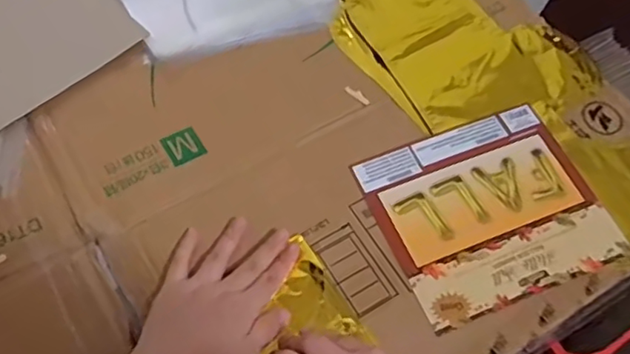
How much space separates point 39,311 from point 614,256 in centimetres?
48.5

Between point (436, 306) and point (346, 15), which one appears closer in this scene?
point (436, 306)

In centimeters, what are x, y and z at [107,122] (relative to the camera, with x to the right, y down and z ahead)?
(-19.4, -5.1, 53.4)

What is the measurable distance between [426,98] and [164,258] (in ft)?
0.976

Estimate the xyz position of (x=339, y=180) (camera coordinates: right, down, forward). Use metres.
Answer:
(0.021, 0.003, 0.542)

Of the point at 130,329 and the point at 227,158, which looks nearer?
the point at 130,329

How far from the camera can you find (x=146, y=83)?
55.4cm

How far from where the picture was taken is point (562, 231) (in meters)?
0.541

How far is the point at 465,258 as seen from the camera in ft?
1.694

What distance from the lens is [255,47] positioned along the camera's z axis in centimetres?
60.5

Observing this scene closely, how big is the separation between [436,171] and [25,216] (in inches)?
14.46

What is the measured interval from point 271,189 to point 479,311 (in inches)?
7.97

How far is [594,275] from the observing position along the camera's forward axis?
0.530 m

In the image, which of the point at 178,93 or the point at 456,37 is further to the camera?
the point at 456,37

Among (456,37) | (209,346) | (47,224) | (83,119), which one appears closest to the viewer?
(209,346)

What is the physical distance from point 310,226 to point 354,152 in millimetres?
86

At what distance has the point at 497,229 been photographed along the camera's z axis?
0.535 m

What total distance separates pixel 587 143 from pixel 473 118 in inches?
4.42

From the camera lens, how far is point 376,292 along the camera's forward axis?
0.499 metres

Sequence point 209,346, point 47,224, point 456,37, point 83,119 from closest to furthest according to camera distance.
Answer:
point 209,346 < point 47,224 < point 83,119 < point 456,37

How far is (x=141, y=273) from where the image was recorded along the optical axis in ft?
1.557

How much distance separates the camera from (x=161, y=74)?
0.560 m

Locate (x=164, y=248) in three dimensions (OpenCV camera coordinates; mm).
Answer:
(-128, 61, 491)
